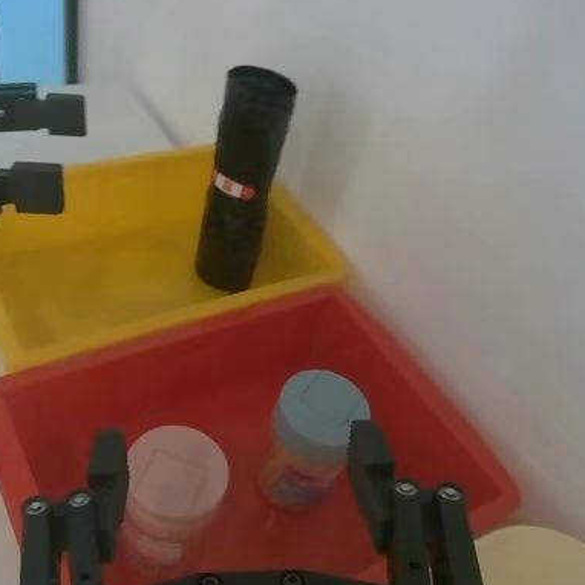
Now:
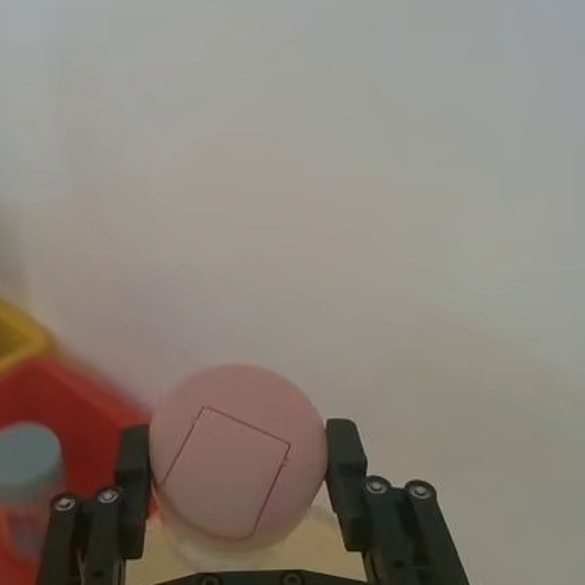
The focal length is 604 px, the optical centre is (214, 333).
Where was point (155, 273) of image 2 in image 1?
[562, 252]
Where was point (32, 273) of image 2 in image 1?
[357, 190]
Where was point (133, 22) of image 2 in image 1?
out of view
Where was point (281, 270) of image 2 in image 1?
out of view
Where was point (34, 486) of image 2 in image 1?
[338, 451]
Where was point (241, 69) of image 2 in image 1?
out of view
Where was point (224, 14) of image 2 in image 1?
out of view
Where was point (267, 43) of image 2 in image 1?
out of view
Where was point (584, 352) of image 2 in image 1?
out of view
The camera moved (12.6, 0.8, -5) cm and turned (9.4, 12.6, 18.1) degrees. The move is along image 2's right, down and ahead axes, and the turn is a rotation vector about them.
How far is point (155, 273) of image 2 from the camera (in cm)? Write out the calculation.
In image 1: (562, 252)
Lens distortion: small
Corrected for the turn = (562, 252) rotated by (-9.4, -12.6, -18.1) degrees = (378, 280)
Parallax in x = 378 - 155 = 223 px
Pixels from centre = 378 - 214 = 164 px
Depth = (focal length * move right - pixels from centre * move ahead) / parallax = (604 * 12.6 - 164 * (-5)) / 223 = (7610.4 - (-820)) / 223 = 8430.4 / 223 = 37.8 cm
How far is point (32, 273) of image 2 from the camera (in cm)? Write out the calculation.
In image 1: (357, 190)
Lens distortion: small
Corrected for the turn = (357, 190) rotated by (-9.4, -12.6, -18.1) degrees = (188, 277)
Parallax in x = 188 - 32 = 156 px
Pixels from centre = 188 - 214 = -26 px
Depth = (focal length * move right - pixels from centre * move ahead) / parallax = (604 * 12.6 - (-26) * (-5)) / 156 = (7610.4 - 130) / 156 = 7480.4 / 156 = 48.0 cm
